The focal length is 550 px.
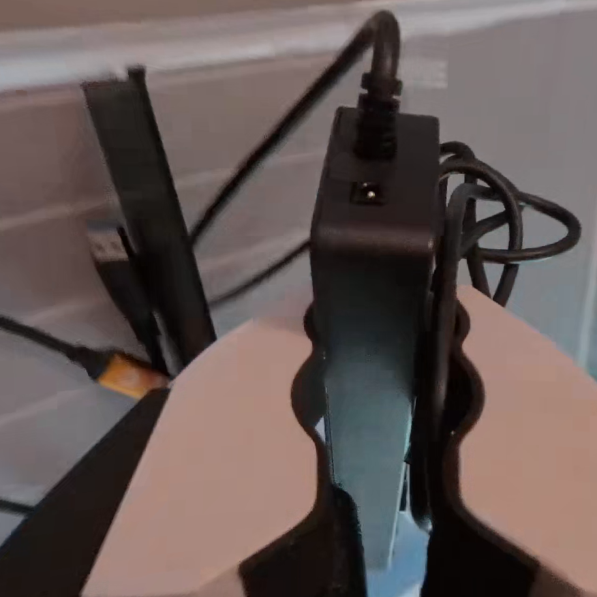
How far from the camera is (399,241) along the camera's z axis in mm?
95

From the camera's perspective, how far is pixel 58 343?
213 millimetres

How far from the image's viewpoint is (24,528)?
75mm

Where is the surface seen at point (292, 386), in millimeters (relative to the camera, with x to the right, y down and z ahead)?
(0, 15, 95)

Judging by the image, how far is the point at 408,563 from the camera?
0.24m

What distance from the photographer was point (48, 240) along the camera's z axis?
20.5cm

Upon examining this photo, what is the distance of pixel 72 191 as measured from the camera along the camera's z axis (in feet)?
0.67

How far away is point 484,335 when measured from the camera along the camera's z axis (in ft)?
0.34

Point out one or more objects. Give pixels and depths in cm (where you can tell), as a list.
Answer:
- clear plastic bin (513, 72)
- blue-tipped plug (103, 242): 20.8 cm
- orange-tipped plug (123, 373): 22.3 cm
- coiled black cable (513, 221)
- black USB hub (375, 235): 9.6 cm

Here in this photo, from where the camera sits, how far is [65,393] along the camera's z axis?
0.23 meters
